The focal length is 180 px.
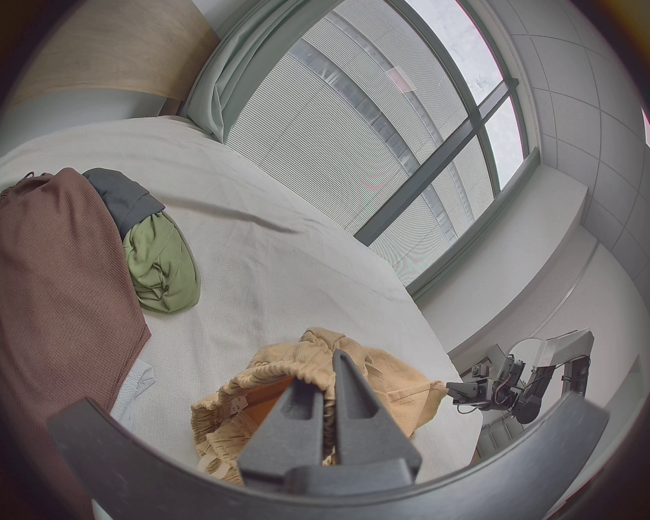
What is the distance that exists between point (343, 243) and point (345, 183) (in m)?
0.53

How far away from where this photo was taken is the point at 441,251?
70.88 inches

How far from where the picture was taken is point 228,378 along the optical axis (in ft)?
0.53

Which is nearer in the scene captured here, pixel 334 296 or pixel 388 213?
pixel 334 296

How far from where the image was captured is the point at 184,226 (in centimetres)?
26.0

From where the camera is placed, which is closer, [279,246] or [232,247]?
[232,247]

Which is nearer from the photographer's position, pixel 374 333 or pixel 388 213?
pixel 374 333

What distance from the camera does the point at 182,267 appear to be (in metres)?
0.19

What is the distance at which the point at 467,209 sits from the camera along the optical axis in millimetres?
1522

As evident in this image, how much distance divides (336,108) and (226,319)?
1.23 meters

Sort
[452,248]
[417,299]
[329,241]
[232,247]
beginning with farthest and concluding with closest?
[417,299] → [452,248] → [329,241] → [232,247]

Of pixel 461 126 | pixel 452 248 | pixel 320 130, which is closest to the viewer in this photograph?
pixel 320 130

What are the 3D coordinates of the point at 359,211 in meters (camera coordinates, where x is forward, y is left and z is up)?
(1.400, -0.298, 0.405)

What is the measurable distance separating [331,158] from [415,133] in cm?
71.3

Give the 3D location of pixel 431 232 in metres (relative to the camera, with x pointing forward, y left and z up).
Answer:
(1.590, -1.091, 0.288)

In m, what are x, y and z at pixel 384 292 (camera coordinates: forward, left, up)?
(0.826, -0.297, -0.156)

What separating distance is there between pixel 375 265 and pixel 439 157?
1.08 meters

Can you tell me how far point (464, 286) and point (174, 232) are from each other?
2.28 meters

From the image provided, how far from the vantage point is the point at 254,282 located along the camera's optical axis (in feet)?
0.99

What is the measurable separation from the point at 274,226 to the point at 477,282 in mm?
2098

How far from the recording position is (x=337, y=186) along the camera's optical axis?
3.982 ft

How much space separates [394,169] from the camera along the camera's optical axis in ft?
4.04

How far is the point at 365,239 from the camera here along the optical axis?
1465mm
